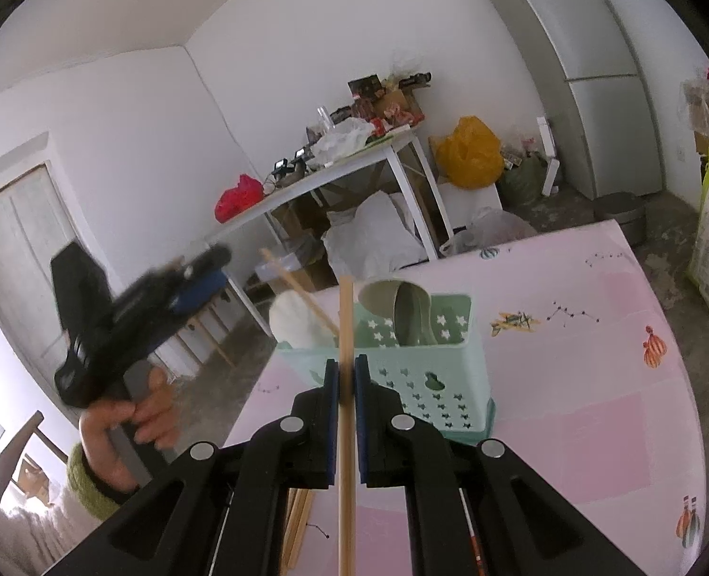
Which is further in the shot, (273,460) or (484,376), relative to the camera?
(484,376)

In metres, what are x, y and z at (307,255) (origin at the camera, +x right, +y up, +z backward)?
(-0.257, 0.182, -1.582)

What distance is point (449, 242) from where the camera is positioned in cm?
128.4

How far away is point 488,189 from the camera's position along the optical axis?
4.961ft

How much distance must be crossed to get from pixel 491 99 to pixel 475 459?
2189 millimetres

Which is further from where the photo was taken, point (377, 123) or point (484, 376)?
point (377, 123)

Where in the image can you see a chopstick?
[345, 438]

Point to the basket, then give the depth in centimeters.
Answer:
(435, 386), 20.8 centimeters

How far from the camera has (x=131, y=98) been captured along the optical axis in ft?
4.702

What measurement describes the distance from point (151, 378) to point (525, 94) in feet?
7.533

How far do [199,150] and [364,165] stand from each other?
189.1cm

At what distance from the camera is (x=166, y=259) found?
1690mm

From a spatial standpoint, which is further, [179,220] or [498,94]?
[179,220]

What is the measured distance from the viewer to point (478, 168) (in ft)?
4.694

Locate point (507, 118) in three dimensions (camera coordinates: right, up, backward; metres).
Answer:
(1.061, 1.172, -1.561)

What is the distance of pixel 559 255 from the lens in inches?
15.66

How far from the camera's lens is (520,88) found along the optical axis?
140.4 cm

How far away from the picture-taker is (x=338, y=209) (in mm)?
2091

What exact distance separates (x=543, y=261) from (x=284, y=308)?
406 mm
